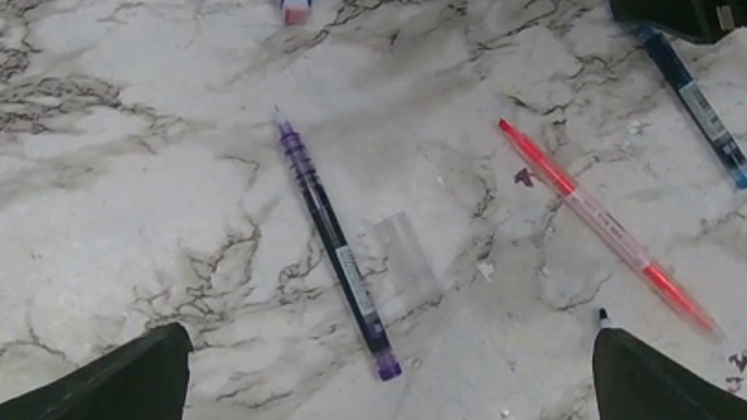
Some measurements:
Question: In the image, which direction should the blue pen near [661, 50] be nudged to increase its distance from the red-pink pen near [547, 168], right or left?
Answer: right

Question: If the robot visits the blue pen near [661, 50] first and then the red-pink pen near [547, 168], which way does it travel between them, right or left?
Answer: left

